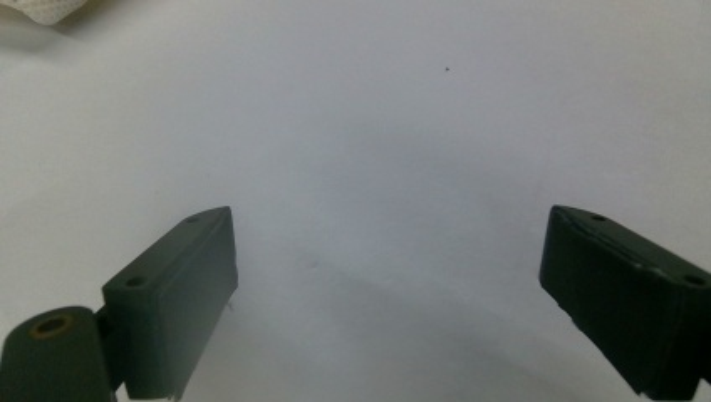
the surface at column 616, row 77 observed depth = 19 cm
the surface at column 302, row 293 distance to camera = 13 cm
the surface at column 530, row 111 z distance from camera = 18 cm
the surface at column 555, row 315 observed depth = 13 cm
depth to the surface at column 155, row 158 = 16 cm
lens-to-surface at column 453, row 384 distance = 12 cm
the surface at column 301, row 123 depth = 18 cm
distance the surface at column 555, row 315 to the surface at column 453, row 384 = 4 cm
